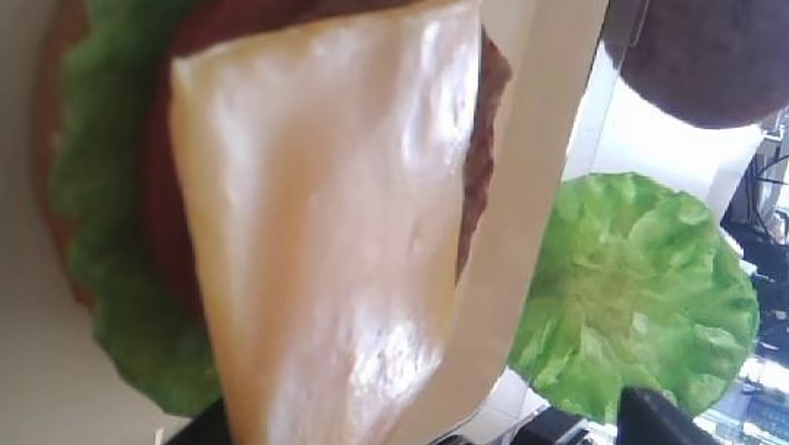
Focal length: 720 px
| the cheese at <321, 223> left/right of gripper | left |
